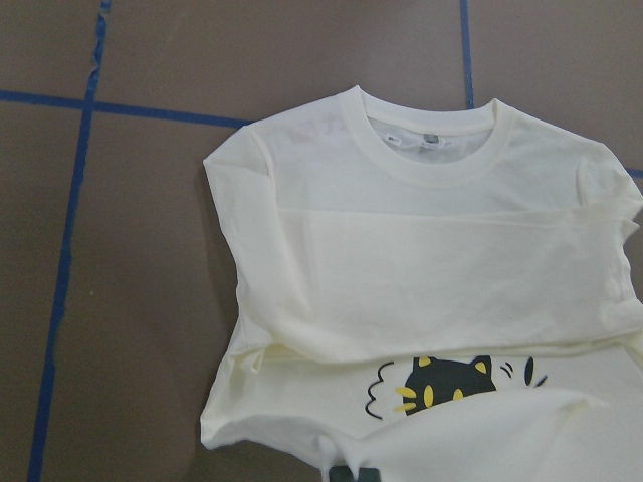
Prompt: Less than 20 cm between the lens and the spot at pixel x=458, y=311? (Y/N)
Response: N

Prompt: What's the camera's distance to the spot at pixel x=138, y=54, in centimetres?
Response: 46.6 cm

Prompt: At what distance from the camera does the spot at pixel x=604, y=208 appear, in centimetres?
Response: 46.2 cm

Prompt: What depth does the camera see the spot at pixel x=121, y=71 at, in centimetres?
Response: 45.7 cm

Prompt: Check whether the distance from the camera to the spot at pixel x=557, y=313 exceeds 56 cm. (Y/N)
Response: N

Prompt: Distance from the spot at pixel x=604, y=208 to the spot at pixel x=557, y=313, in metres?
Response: 0.120 m

